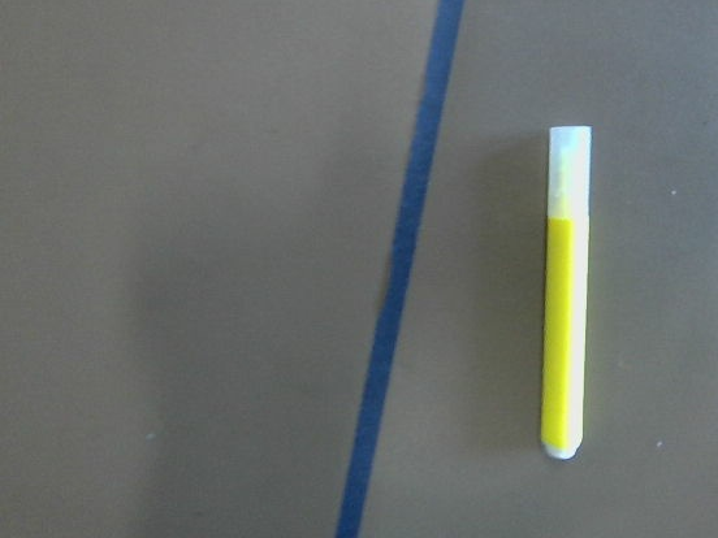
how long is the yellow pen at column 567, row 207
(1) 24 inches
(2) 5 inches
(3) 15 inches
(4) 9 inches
2

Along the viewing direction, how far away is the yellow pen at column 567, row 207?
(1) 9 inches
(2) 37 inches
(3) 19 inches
1

